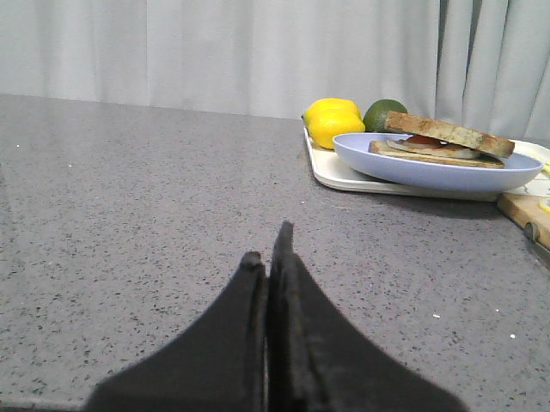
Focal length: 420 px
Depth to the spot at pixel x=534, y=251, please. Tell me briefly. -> It's about 0.353 meters away.
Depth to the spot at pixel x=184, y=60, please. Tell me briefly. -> The spot at pixel x=184, y=60 sits about 0.739 meters away.
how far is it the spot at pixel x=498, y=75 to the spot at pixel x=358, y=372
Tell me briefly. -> It's about 0.837 meters.
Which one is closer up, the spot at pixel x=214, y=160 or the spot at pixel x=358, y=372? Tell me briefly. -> The spot at pixel x=358, y=372, I think.
